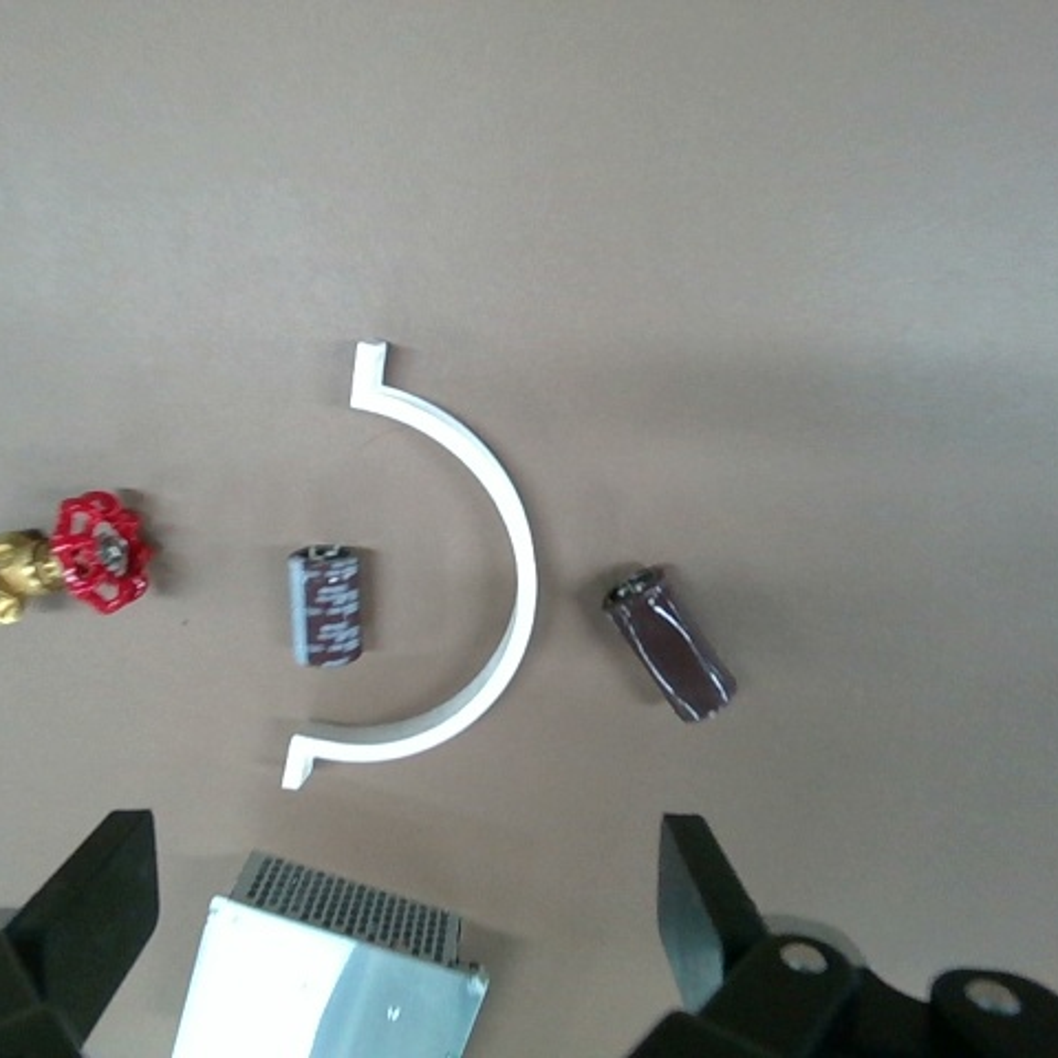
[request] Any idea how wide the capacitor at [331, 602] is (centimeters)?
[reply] 3.1 centimeters
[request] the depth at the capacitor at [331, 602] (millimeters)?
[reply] 360 millimeters
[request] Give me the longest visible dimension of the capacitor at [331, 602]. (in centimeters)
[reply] 5.2 centimeters
